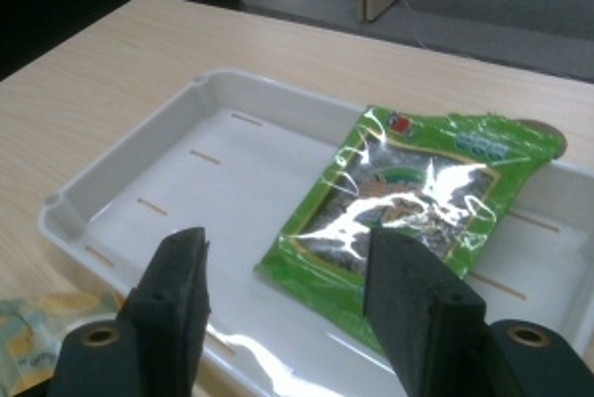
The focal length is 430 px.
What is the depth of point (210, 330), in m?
0.27
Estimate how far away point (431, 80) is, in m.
0.37
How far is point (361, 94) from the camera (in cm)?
37.9
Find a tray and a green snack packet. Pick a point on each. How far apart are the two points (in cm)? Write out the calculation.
Tray: at (216, 166), depth ~ 35.4 cm
Green snack packet: at (425, 176), depth ~ 25.7 cm
Offset across the image ~ 13.3 cm
Depth offset = 35.4 - 25.7 = 9.7 cm
Total distance = sqrt(offset across the image**2 + depth offset**2) = sqrt(13.3**2 + 9.7**2) = 16.5 cm
